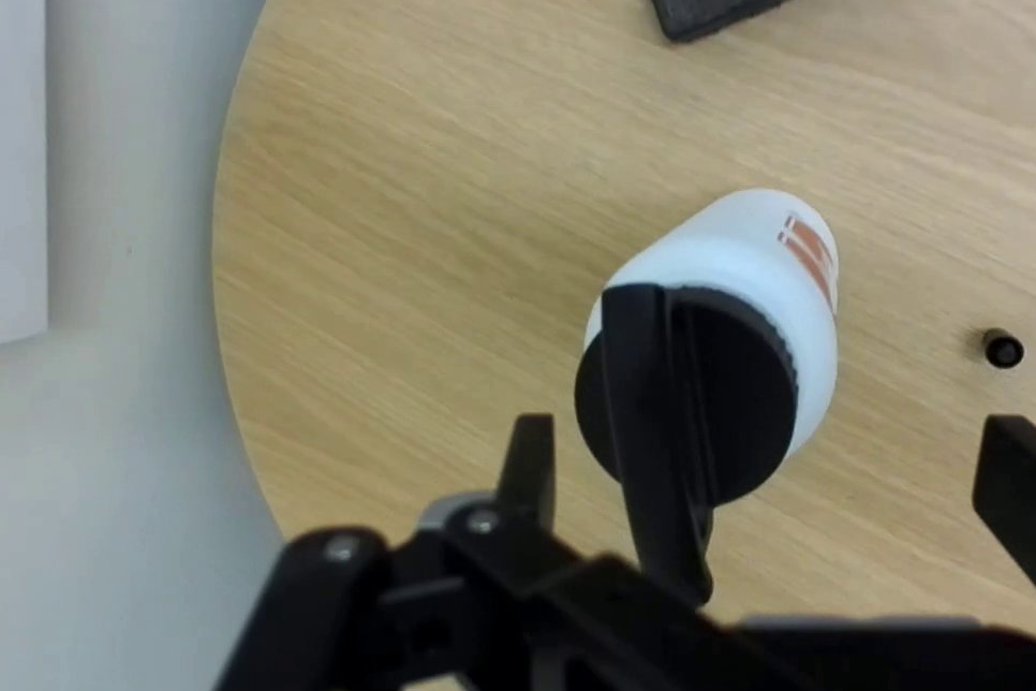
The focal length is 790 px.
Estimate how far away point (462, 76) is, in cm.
46.6
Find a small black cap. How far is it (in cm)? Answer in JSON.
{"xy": [1002, 347], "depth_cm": 40.9}
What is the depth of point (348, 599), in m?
0.097
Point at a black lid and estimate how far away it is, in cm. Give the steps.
Location: (687, 398)
Opposite edges: (575, 401), (774, 469)
Span in the image = sqrt((774 - 575)**2 + (469 - 401)**2) = 210 px
Physical span ~ 6.5 cm
Distance from the camera = focal length * physical span / span in the image = 790 * 6.5 / 210 = 24.5 cm
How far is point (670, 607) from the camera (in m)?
0.090
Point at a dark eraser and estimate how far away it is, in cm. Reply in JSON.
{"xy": [687, 9], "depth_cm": 39.9}
